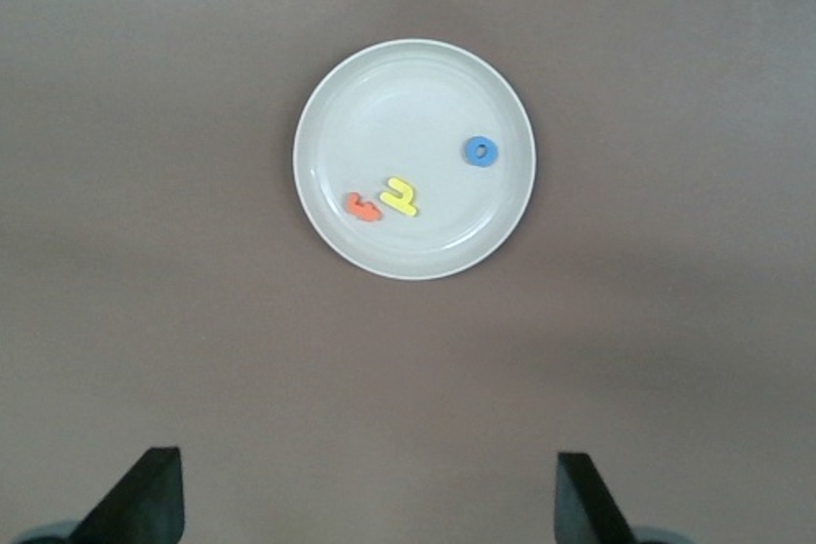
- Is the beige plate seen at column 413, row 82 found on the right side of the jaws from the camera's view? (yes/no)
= Yes.
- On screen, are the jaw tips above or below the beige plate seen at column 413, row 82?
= Below.
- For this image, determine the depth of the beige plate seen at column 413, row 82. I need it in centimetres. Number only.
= 52.3
